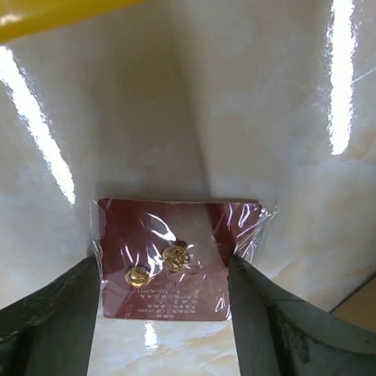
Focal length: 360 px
* **depth of the small dark-red plastic-wrapped packet located at (174, 241):** 138 mm
* **lateral gap to the small dark-red plastic-wrapped packet located at (174, 241):** Right by 4 mm
